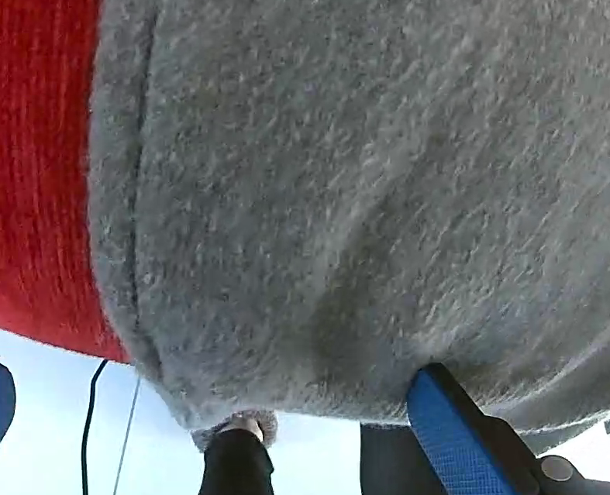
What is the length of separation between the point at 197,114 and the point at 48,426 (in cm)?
56.8

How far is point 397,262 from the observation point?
0.090m

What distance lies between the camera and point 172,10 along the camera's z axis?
59 mm

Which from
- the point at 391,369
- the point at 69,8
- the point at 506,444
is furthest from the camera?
the point at 391,369

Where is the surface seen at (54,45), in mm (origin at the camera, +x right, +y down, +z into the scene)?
(-37, -31, 61)

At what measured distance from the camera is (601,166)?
3.39 inches

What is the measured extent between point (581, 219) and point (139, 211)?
90 millimetres

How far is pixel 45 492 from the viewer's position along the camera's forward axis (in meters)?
0.513

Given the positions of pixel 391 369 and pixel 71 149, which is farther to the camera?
pixel 391 369

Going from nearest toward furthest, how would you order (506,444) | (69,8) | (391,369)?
(69,8)
(506,444)
(391,369)

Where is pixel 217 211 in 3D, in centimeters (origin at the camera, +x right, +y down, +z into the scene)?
(-1.4, -0.6, 7.8)

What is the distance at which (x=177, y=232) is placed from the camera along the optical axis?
0.079 m

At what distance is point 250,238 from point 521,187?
52mm

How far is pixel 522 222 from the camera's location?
8.8 cm

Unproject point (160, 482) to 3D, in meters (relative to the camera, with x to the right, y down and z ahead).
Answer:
(-0.184, 0.325, 0.579)

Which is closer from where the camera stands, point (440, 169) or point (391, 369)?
point (440, 169)

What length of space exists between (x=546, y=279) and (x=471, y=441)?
0.039 m

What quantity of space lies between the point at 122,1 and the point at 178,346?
0.067 m

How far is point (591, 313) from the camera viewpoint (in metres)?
0.112

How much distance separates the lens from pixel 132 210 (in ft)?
0.251

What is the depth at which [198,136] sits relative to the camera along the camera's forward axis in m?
0.070

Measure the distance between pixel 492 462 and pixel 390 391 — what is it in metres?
0.038

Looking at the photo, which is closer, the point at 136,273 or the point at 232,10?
the point at 232,10
